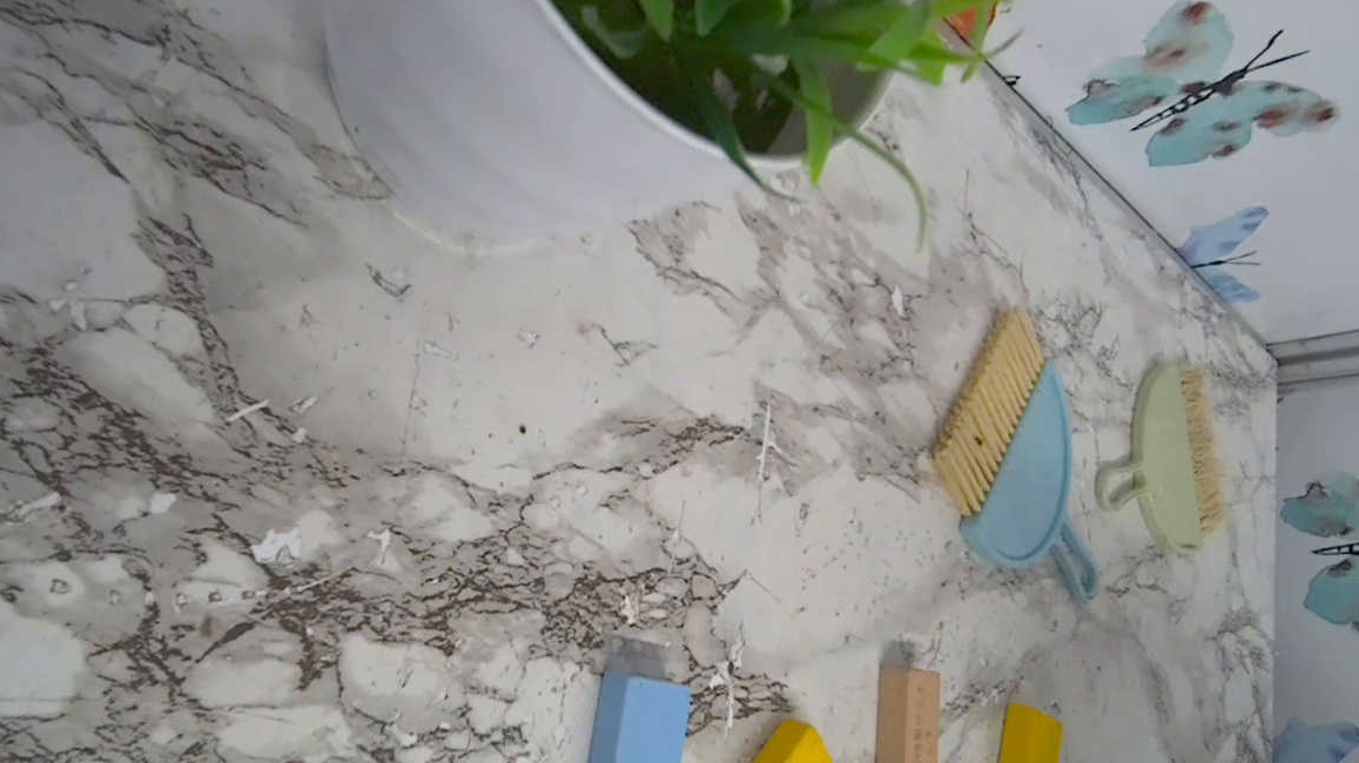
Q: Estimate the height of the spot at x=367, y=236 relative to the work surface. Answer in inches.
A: 0.0 in.
